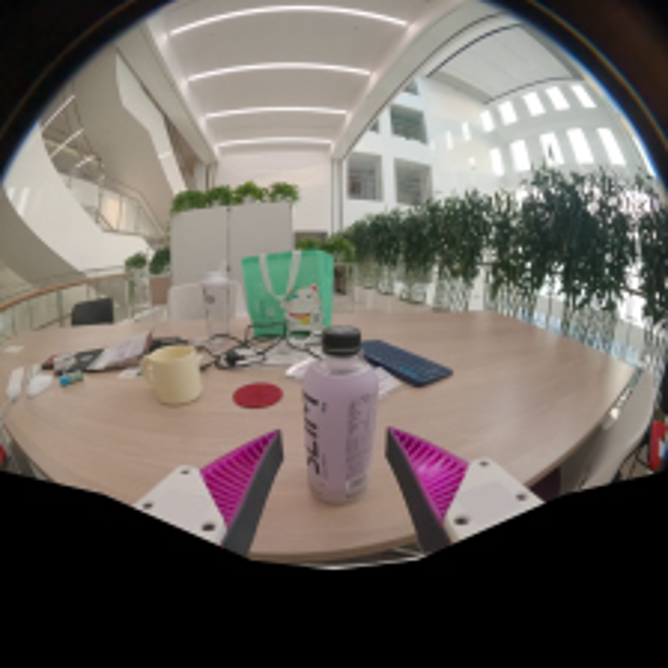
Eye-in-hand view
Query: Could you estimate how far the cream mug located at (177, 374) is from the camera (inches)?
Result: About 14.7in from the camera.
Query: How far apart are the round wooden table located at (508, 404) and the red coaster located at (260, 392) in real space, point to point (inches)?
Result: It comes to 17.8in.
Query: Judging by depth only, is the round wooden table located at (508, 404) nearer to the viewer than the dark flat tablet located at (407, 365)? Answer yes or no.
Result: yes
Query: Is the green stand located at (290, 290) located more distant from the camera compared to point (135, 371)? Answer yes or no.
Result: yes
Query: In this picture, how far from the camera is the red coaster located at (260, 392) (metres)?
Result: 0.449m, roughly.
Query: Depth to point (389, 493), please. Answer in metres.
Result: It's about 0.228m away.
